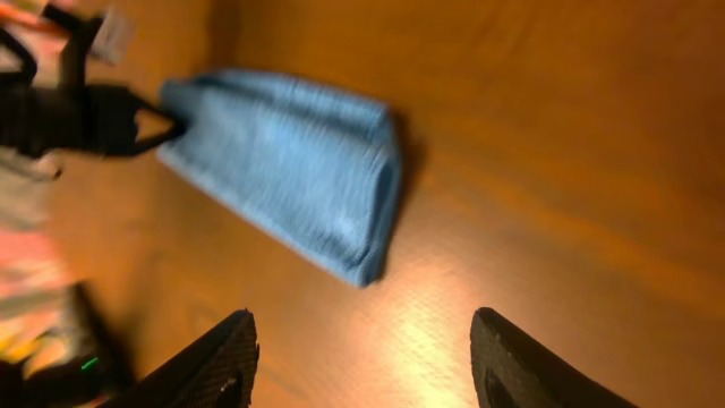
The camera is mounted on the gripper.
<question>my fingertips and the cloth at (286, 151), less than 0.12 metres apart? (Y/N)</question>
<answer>N</answer>
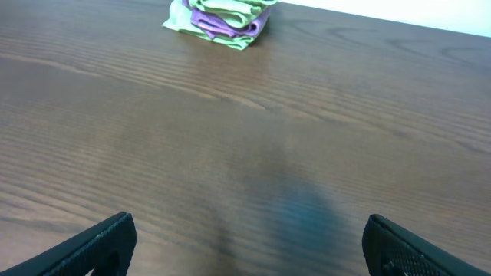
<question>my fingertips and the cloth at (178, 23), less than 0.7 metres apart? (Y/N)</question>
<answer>Y</answer>
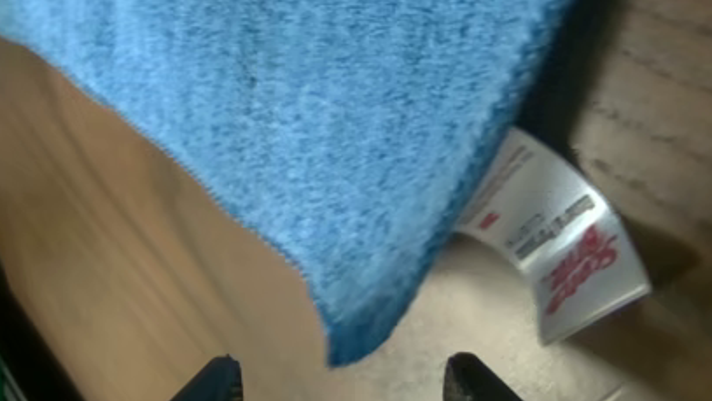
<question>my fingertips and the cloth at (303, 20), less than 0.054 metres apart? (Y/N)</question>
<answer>N</answer>
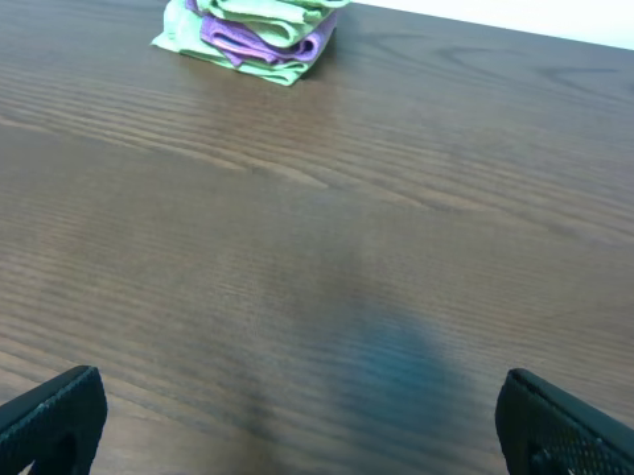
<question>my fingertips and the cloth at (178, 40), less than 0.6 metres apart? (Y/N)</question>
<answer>Y</answer>
